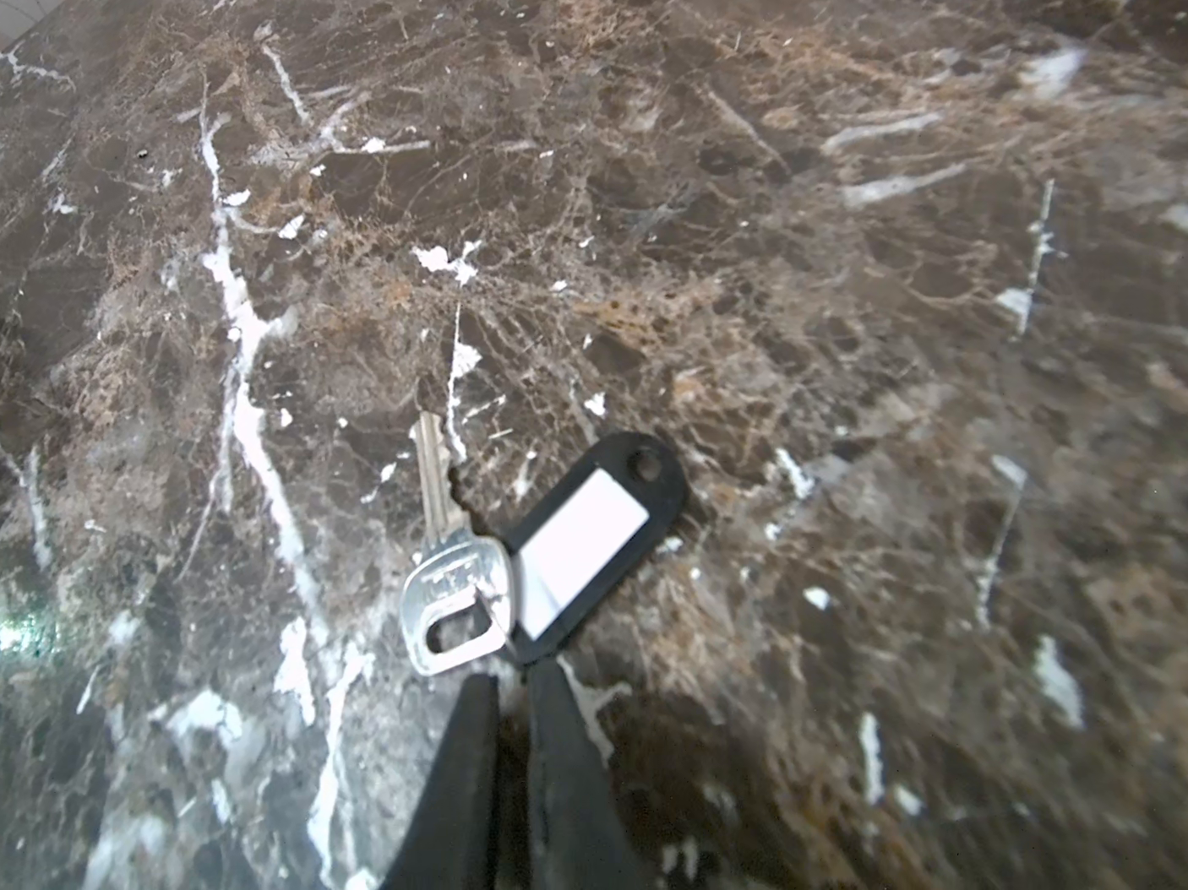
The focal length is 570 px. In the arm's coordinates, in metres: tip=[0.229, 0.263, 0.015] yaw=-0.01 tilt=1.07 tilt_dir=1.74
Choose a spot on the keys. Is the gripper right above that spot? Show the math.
Keys: pixel (465, 571)
Spot straight below the gripper: (524, 706)
Error right in the image ~ -0.011 m
Error up in the image ~ 0.022 m
Image right, in the arm's axes = (cos(yaw), sin(yaw)) = (cos(-0.01), sin(-0.01)) = (1.000, -0.010)
Image up, in the arm's axes = (-sin(yaw), cos(yaw)) = (0.010, 1.000)
Move = error right * image right + error up * image up = -0.011 * (1.000, -0.010) + 0.022 * (0.010, 1.000) = (-0.011, 0.022) m
New position = tip + move = (0.229, 0.263) + (-0.011, 0.022) = (0.218, 0.285) m
Length of the move = sqrt((-0.011)**2 + 0.022**2) = 0.025 m
Lined up (within 0.02 m)? 0.025 >= 0.02, so no
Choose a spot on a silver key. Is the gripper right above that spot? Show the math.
Silver key: pixel (431, 465)
Spot straight below the gripper: (524, 706)
Error right in the image ~ -0.021 m
Error up in the image ~ 0.045 m
Image right, in the arm's axes = (cos(yaw), sin(yaw)) = (cos(-0.01), sin(-0.01)) = (1.000, -0.010)
Image up, in the arm's axes = (-sin(yaw), cos(yaw)) = (0.010, 1.000)
Move = error right * image right + error up * image up = -0.021 * (1.000, -0.010) + 0.045 * (0.010, 1.000) = (-0.021, 0.045) m
New position = tip + move = (0.229, 0.263) + (-0.021, 0.045) = (0.208, 0.308) m
Length of the move = sqrt((-0.021)**2 + 0.045**2) = 0.050 m
Lined up (within 0.02 m)? 0.050 >= 0.02, so no
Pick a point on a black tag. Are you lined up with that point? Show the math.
Black tag: pixel (655, 461)
Spot straight below the gripper: (524, 706)
Error right in the image ~ 0.028 m
Error up in the image ~ 0.038 m
Image right, in the arm's axes = (cos(yaw), sin(yaw)) = (cos(-0.01), sin(-0.01)) = (1.000, -0.010)
Image up, in the arm's axes = (-sin(yaw), cos(yaw)) = (0.010, 1.000)
Move = error right * image right + error up * image up = 0.028 * (1.000, -0.010) + 0.038 * (0.010, 1.000) = (0.028, 0.038) m
New position = tip + move = (0.229, 0.263) + (0.028, 0.038) = (0.257, 0.301) m
Length of the move = sqrt(0.028**2 + 0.038**2) = 0.047 m
Lined up (within 0.02 m)? 0.047 >= 0.02, so no
